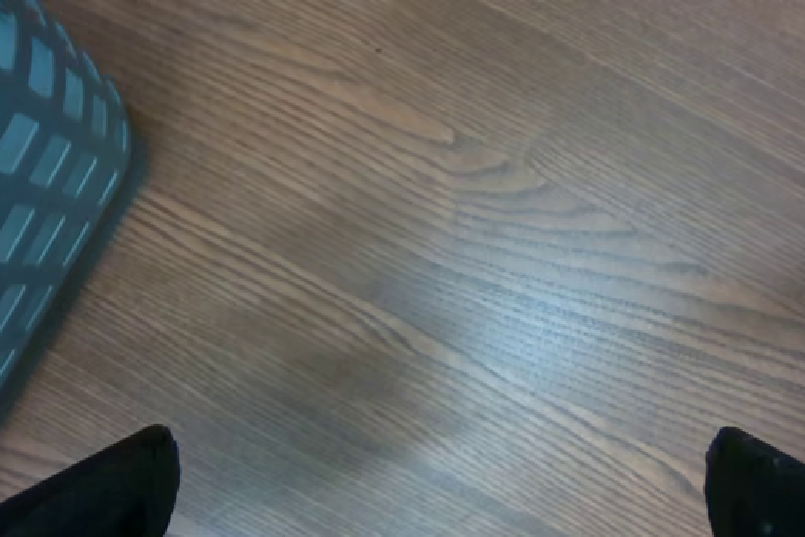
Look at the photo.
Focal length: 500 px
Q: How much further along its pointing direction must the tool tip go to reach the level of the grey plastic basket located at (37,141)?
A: 5.0 inches
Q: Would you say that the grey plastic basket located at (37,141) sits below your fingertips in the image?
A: No
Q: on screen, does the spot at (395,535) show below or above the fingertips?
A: Below
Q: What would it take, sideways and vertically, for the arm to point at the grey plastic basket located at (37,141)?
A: Left: 6.2 inches, up: 1.4 inches
